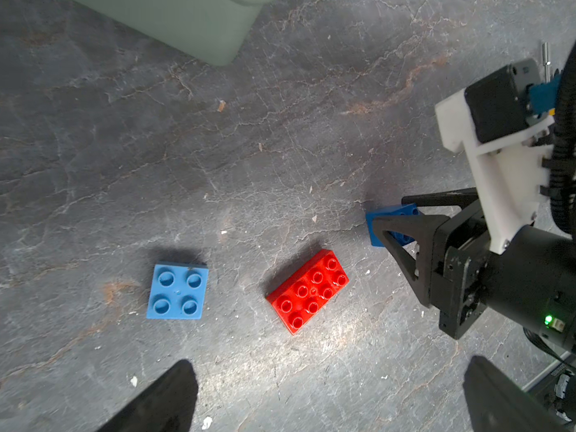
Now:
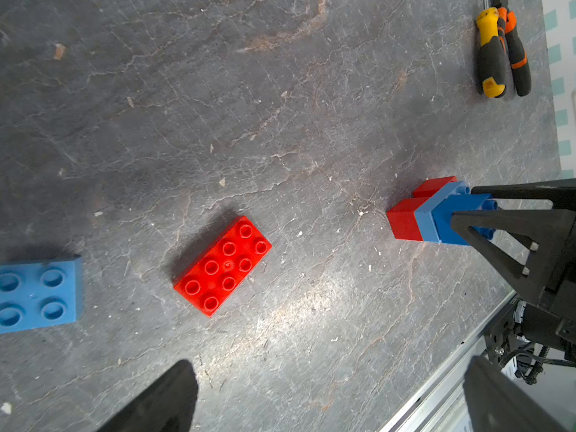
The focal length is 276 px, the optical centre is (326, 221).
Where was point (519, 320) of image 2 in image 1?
[561, 395]
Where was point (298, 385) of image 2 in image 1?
[348, 415]
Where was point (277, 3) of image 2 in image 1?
[375, 77]
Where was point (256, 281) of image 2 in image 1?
[327, 309]
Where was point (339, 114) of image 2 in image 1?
[412, 171]
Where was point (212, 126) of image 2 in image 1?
[314, 171]
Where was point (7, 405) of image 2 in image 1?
[135, 379]
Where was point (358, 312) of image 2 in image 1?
[408, 354]
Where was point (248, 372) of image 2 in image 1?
[310, 392]
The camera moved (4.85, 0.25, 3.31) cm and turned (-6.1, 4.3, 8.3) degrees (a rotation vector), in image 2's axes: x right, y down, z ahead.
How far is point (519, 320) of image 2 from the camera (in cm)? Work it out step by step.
Same point in image 1: (561, 395)
Lens distortion: small, but non-square pixels can throw off triangulation
Depth by eye ≈ 44.3 cm
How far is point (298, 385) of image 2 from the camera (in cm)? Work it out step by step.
Same point in image 1: (348, 415)
Lens distortion: small, but non-square pixels can throw off triangulation
Depth by eye ≈ 24.7 cm
